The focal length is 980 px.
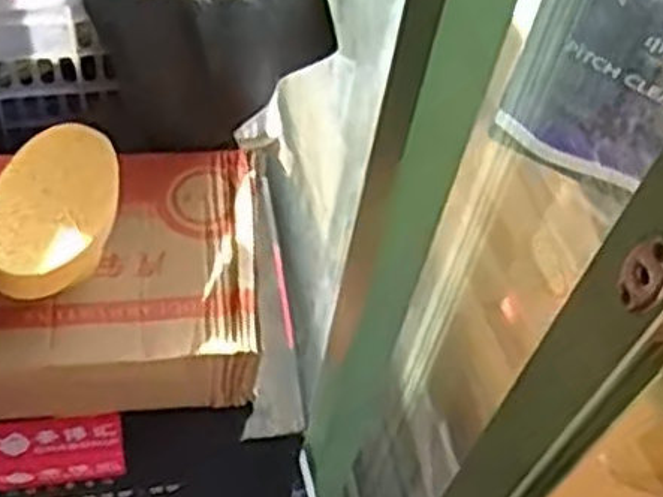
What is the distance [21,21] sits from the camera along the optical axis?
0.761 meters

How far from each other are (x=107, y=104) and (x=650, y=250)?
55.8cm

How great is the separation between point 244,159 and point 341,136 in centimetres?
17.5

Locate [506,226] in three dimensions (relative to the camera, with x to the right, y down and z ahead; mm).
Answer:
(190, -24, 1069)

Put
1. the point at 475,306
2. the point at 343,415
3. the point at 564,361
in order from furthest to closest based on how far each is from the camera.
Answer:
the point at 475,306, the point at 343,415, the point at 564,361

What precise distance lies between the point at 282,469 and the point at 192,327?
0.203m

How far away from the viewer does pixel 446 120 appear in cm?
58.5

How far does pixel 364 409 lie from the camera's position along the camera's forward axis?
91.8cm

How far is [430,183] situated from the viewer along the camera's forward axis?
2.075ft

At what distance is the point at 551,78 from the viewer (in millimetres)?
770

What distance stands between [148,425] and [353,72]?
1.226 feet

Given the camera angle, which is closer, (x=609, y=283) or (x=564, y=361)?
(x=609, y=283)

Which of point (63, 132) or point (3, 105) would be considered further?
point (3, 105)

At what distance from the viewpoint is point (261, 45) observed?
2.555 feet

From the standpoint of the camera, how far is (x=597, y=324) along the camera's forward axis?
0.478 m

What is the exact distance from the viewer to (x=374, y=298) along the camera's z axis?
2.432 ft

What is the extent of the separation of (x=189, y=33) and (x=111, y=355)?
259mm

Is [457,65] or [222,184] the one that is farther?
[222,184]

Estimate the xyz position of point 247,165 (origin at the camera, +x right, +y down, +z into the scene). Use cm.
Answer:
(-7.1, -7.0, 82.3)

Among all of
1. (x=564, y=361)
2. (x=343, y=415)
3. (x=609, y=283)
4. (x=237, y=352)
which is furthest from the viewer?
(x=343, y=415)

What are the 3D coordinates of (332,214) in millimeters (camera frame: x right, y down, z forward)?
(1, -35, 1005)

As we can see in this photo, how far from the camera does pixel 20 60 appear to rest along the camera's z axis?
818mm

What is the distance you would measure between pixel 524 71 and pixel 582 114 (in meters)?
0.058
